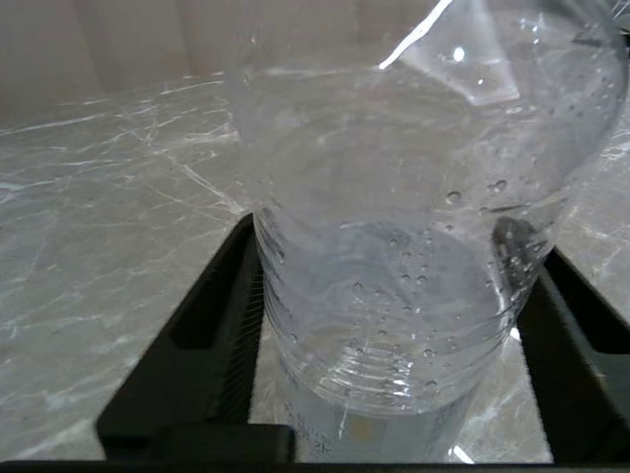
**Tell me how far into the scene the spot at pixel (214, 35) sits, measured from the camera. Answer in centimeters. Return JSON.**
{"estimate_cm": 41.2}

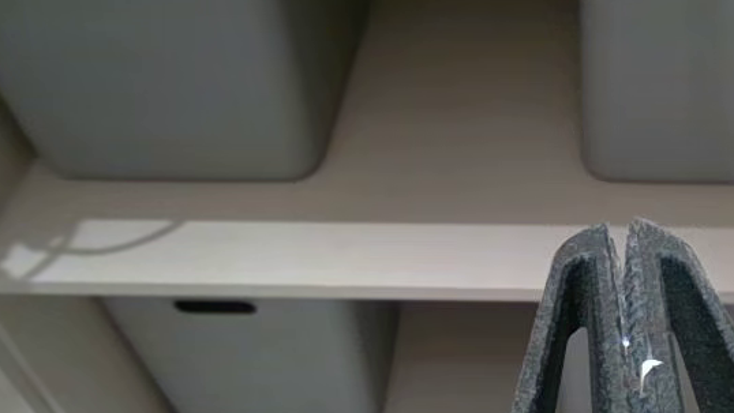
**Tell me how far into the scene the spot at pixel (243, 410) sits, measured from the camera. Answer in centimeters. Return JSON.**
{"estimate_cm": 95.5}

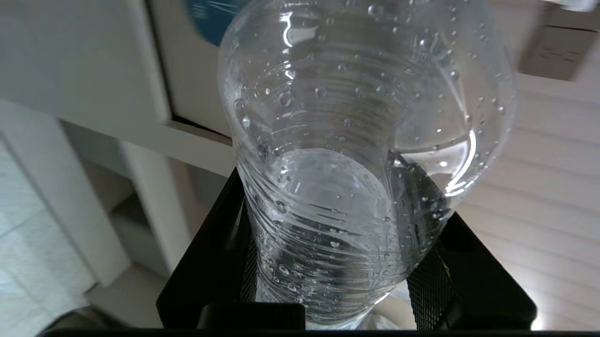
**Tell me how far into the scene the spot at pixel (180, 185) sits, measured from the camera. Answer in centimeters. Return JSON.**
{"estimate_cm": 58.4}

